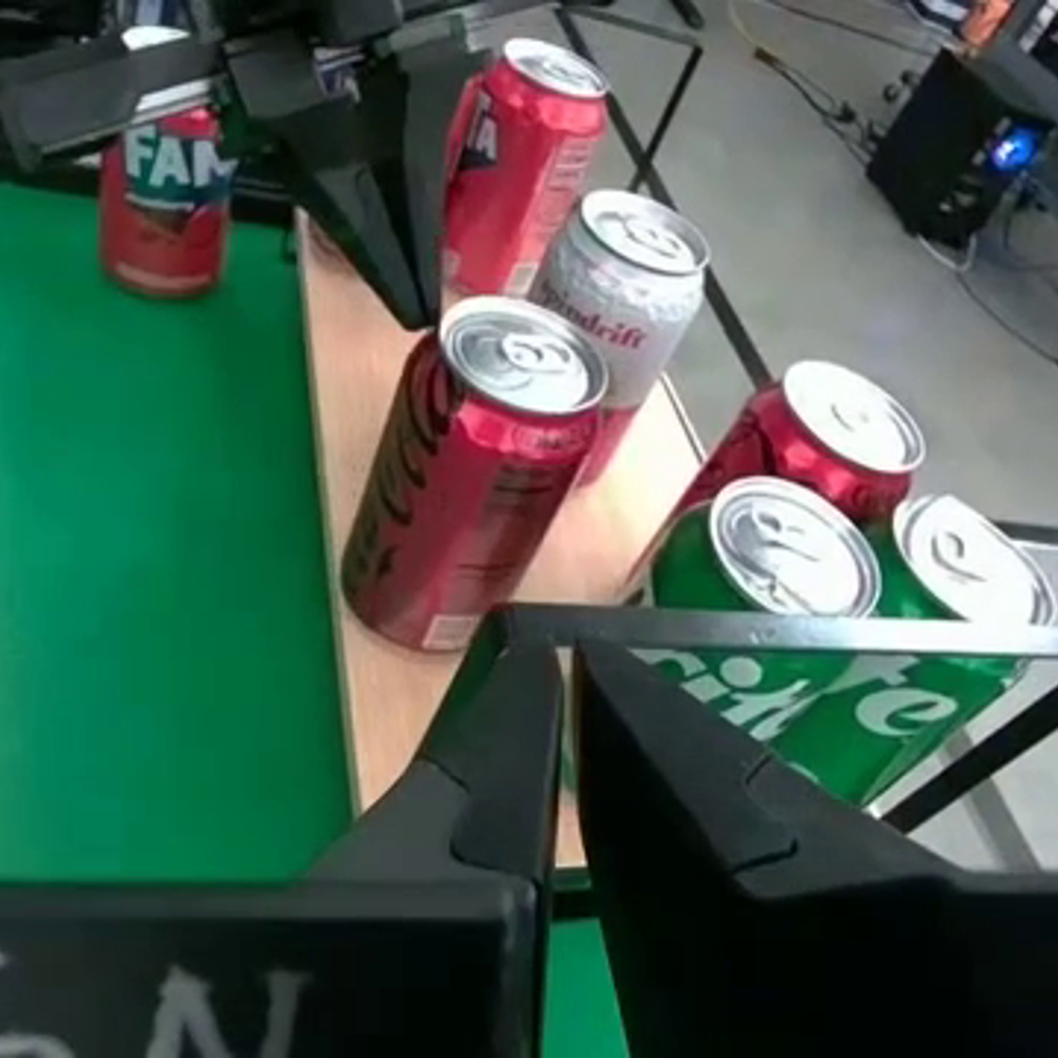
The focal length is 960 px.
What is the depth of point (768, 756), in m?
0.07
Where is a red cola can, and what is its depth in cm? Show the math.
Pixel: (166, 180)
Endpoints: (101, 202), (230, 202)
Span in the image = 230 - 101 = 129 px
Actual span ≈ 6.3 cm
Depth = focal length * actual span / span in the image = 960 * 6.3 / 129 = 46.9 cm
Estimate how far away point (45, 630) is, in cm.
36.0
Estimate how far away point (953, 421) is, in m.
2.42
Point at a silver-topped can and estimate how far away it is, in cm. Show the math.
Pixel: (624, 263)
Endpoints: (534, 292), (663, 367)
Span in the image = sqrt((663 - 534)^2 + (367 - 292)^2) = 149 px
Actual span ≈ 6.0 cm
Depth = focal length * actual span / span in the image = 960 * 6.0 / 149 = 38.7 cm
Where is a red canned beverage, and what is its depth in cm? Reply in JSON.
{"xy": [486, 439], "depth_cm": 28.2}
